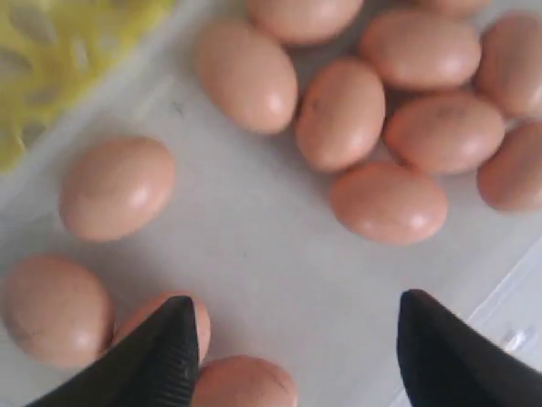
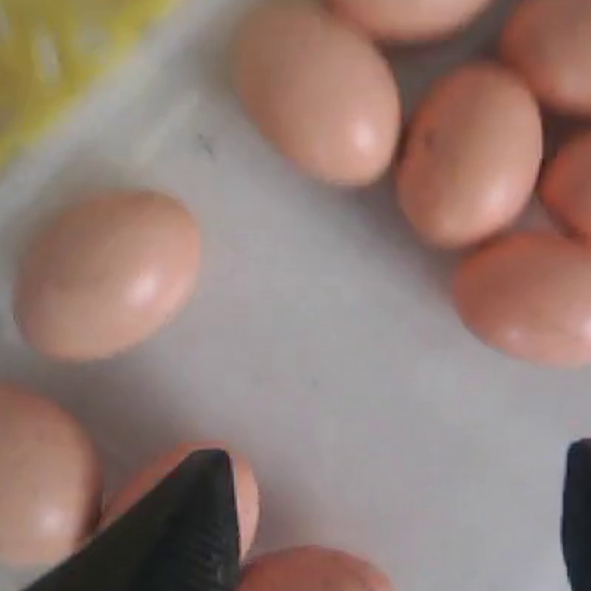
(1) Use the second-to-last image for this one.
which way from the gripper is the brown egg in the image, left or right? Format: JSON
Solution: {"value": "left"}
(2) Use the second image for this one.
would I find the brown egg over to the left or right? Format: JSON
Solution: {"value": "left"}
